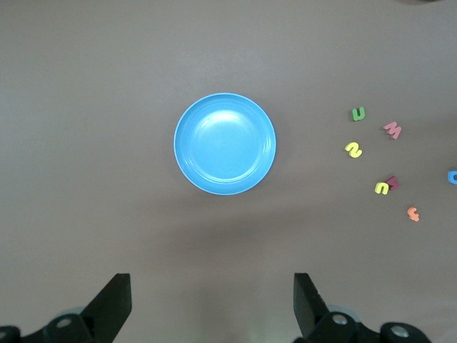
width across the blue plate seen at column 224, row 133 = 19.6 cm
